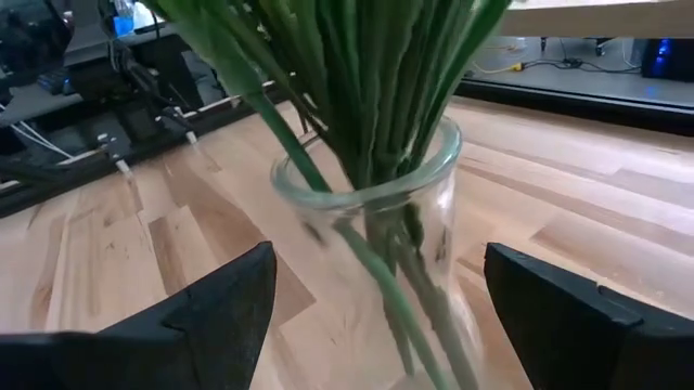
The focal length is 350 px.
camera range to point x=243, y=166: 44.6 cm
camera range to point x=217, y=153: 50.6 cm
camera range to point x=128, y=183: 48.2 cm
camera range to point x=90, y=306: 28.3 cm
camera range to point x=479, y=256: 23.6 cm
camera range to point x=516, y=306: 8.9 cm
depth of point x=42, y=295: 31.0 cm
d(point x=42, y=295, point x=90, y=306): 6.9 cm
